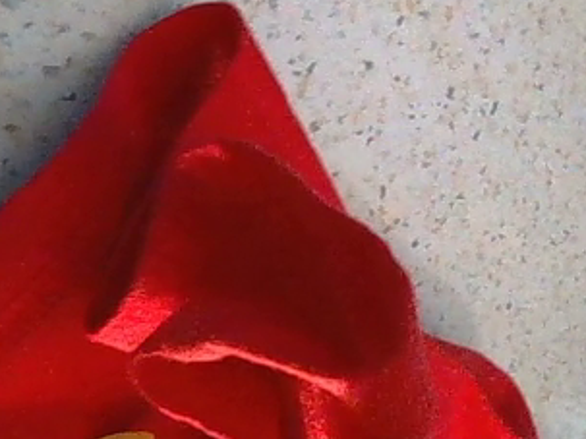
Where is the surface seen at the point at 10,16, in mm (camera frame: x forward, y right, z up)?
(120, -47, 34)

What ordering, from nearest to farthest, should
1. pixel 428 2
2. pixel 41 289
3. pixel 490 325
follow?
1. pixel 41 289
2. pixel 428 2
3. pixel 490 325

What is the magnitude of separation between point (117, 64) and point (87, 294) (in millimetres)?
41

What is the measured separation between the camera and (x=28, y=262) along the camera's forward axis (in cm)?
12.3

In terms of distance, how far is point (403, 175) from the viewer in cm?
21.3

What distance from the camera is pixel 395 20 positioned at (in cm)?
19.5

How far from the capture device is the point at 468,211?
0.804ft

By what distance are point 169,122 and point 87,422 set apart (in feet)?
0.182

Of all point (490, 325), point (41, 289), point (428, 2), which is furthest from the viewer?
point (490, 325)

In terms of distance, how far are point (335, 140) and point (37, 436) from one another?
0.100m

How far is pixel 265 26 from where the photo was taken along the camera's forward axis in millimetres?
163

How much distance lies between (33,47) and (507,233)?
0.189 metres

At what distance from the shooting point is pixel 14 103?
0.406ft

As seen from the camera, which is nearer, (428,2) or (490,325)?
(428,2)

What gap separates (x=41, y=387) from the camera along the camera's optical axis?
0.414ft

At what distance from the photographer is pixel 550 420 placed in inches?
13.27

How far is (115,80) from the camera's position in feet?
0.424

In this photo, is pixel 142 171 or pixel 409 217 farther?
pixel 409 217

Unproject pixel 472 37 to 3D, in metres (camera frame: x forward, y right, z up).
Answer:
(0.224, 0.052, 0.053)

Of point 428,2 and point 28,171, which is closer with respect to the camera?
point 28,171

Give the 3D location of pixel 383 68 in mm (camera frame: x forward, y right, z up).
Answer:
(196, 23, 39)

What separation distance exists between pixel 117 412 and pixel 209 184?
5.0 cm
